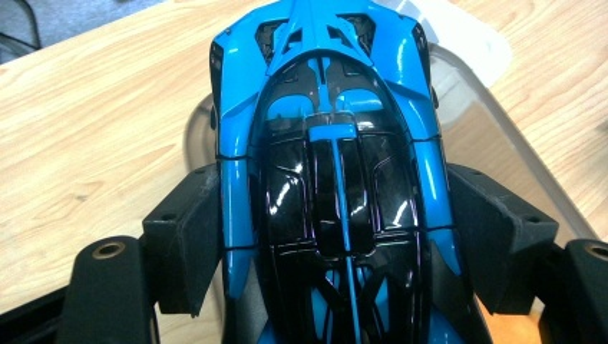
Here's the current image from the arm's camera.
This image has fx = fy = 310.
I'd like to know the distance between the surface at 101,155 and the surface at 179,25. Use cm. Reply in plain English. The surface at 179,25 lies at a distance from the surface at 101,155 of about 18.1 cm.
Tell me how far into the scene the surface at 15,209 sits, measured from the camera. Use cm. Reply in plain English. From where the picture was taken, the surface at 15,209 is about 27.4 cm away.
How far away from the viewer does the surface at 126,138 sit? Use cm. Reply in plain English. The z-distance from the camera to the surface at 126,138 is 30.5 cm.
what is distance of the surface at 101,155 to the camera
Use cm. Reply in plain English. The surface at 101,155 has a depth from the camera of 29.7 cm.
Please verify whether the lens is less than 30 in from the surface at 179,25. yes
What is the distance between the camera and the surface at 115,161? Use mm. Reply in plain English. The camera sees the surface at 115,161 at a depth of 294 mm.
